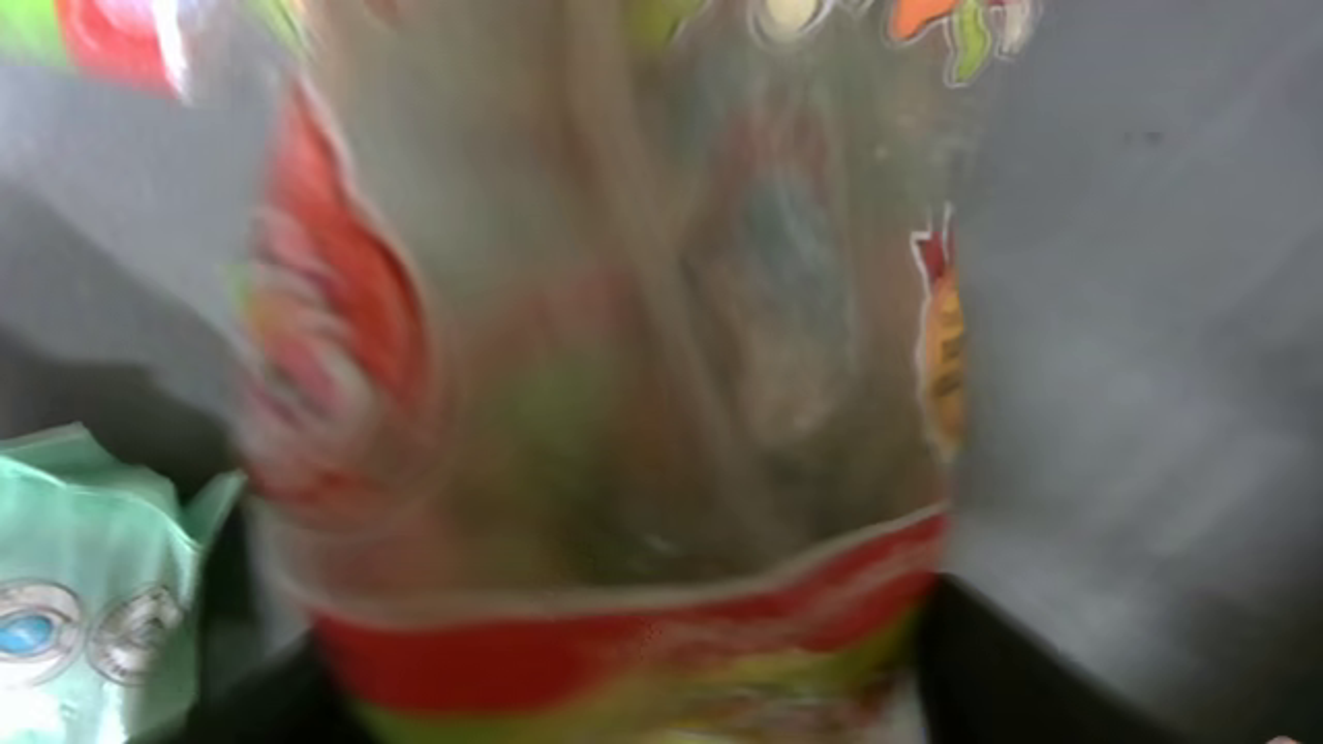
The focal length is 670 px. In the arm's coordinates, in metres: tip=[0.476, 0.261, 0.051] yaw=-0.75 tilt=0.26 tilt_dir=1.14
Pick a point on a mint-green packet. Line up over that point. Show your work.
Mint-green packet: at (104, 540)
Spot straight below the gripper: (670, 530)
Gap right in the image ≈ -0.090 m
Gap up in the image ≈ 0.004 m
Image right, in the arm's axes = (cos(yaw), sin(yaw)) = (cos(-0.75), sin(-0.75)) = (0.732, -0.682)
Image up, in the arm's axes = (-sin(yaw), cos(yaw)) = (0.682, 0.732)
Move = gap right * image right + gap up * image up = -0.090 * (0.732, -0.682) + 0.004 * (0.682, 0.732) = (-0.063, 0.064) m
New position = tip + move = (0.476, 0.261) + (-0.063, 0.064) = (0.413, 0.325) m
Distance to move = sqrt((-0.063)^2 + 0.064^2) = 0.090 m
Already lined up (within 0.02 m)? 0.090 >= 0.02, so no
